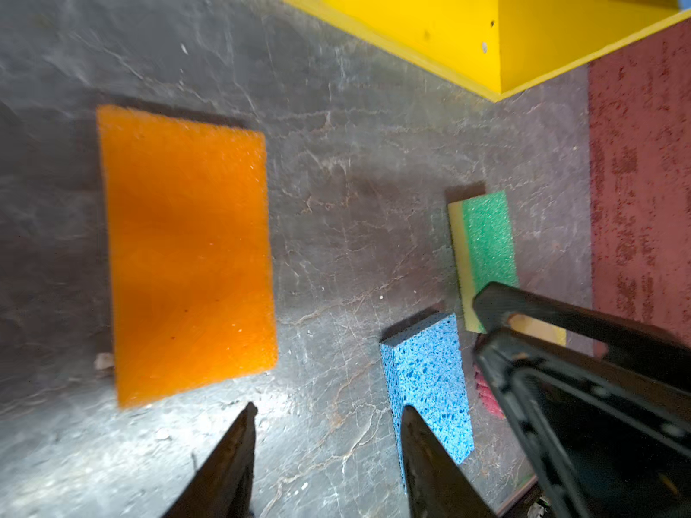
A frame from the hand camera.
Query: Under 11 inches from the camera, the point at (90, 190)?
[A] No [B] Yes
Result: B
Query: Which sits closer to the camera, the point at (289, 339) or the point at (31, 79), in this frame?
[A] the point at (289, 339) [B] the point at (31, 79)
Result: B
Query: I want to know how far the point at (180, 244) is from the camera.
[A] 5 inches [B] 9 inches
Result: A
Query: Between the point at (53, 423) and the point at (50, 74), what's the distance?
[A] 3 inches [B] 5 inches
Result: B
